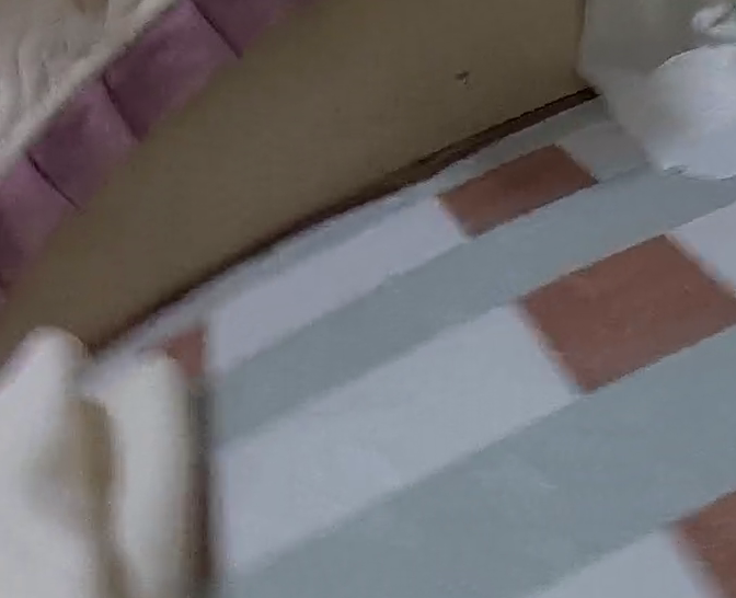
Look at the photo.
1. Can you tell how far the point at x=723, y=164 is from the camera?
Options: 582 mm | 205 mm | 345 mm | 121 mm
345 mm
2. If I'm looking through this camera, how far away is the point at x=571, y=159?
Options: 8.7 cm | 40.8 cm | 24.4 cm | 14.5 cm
40.8 cm
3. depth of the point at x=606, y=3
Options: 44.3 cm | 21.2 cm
44.3 cm
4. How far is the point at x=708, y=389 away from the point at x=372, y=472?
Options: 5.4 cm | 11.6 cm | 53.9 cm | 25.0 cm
11.6 cm
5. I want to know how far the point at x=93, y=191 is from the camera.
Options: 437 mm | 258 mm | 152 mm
437 mm
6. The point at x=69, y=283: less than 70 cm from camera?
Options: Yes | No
Yes
